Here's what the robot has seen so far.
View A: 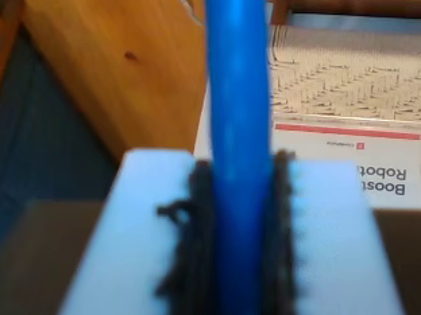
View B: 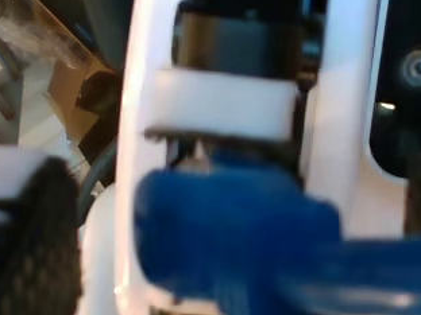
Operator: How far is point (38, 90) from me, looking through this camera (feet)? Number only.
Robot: 18.1
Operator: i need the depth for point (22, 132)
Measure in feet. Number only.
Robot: 18.1
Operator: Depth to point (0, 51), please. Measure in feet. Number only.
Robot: 16.8
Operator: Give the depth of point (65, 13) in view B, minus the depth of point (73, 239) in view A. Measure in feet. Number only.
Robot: 11.6
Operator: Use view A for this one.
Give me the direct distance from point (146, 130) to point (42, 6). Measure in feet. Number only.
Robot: 2.0
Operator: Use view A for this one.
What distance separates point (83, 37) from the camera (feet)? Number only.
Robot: 7.3
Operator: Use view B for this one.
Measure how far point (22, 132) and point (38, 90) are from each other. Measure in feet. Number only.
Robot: 1.0
